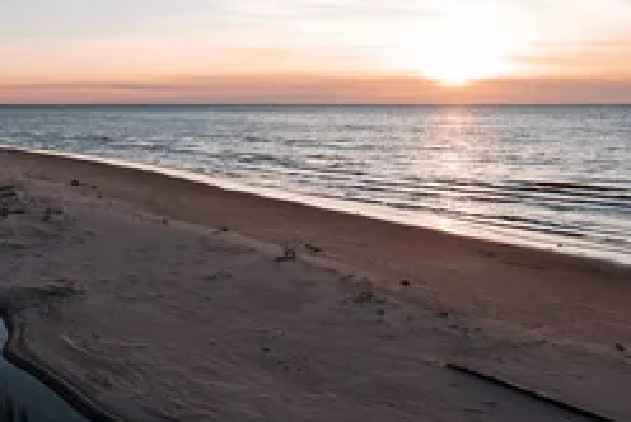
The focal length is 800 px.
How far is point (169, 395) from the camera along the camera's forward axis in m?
12.4

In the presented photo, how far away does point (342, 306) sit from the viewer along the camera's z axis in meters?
17.4

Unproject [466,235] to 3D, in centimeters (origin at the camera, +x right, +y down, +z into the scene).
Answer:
(469, 75, 2752)

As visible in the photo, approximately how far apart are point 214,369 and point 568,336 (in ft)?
22.7

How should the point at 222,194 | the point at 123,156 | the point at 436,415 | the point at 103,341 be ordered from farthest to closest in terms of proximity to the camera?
1. the point at 123,156
2. the point at 222,194
3. the point at 103,341
4. the point at 436,415

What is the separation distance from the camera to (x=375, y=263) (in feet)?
72.2

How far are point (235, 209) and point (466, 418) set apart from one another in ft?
66.8

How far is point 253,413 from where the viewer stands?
11923 millimetres

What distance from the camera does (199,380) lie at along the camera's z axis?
42.8 ft

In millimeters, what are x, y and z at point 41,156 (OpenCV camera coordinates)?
(-21271, -4210, 59475)

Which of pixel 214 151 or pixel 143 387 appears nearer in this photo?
pixel 143 387

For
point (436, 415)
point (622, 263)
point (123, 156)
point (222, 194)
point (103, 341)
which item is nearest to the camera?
point (436, 415)

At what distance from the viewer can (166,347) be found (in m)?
14.4

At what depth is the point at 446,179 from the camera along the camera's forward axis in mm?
48086

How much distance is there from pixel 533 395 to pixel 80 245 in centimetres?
1375

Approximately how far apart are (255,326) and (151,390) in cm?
356

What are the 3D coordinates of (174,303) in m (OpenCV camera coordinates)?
(-3.06, 2.01, 17.06)

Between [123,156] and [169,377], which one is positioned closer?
[169,377]

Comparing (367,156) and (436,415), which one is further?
(367,156)

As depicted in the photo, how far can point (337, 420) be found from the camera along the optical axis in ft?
38.8

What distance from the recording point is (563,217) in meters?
33.3

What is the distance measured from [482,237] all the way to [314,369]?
14487 mm

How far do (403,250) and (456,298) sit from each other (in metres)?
5.44
